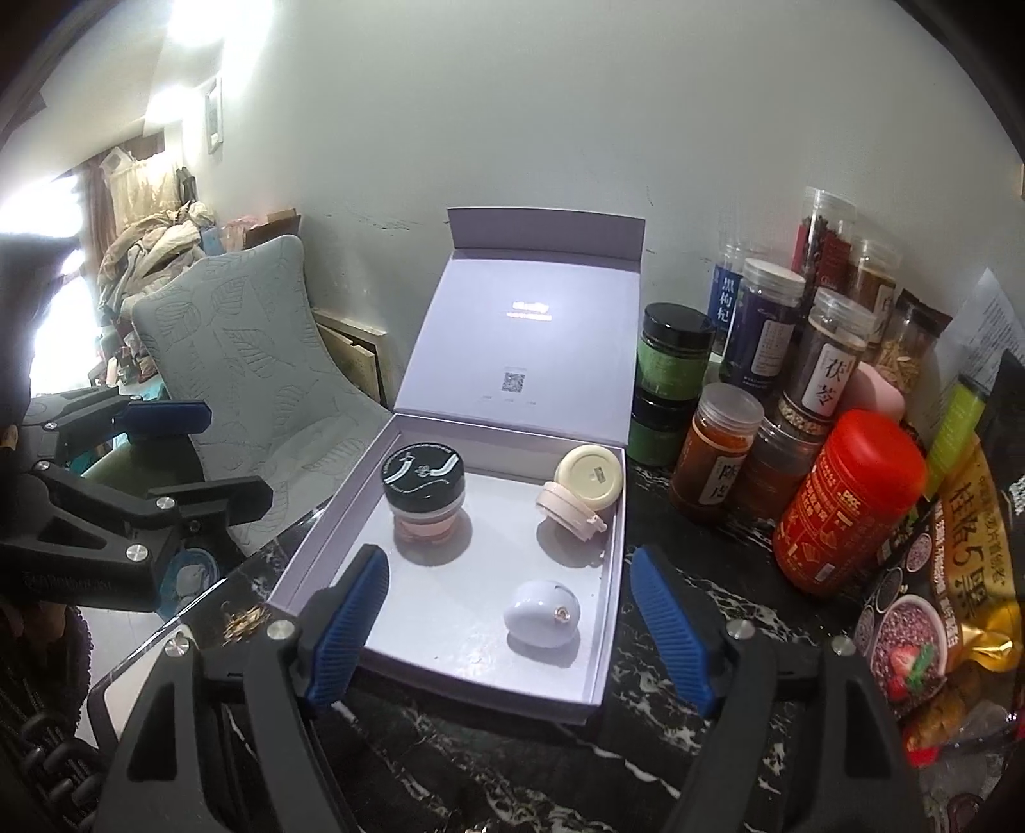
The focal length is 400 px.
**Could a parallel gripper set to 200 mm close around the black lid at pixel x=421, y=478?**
yes

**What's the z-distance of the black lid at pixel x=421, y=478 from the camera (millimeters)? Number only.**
300

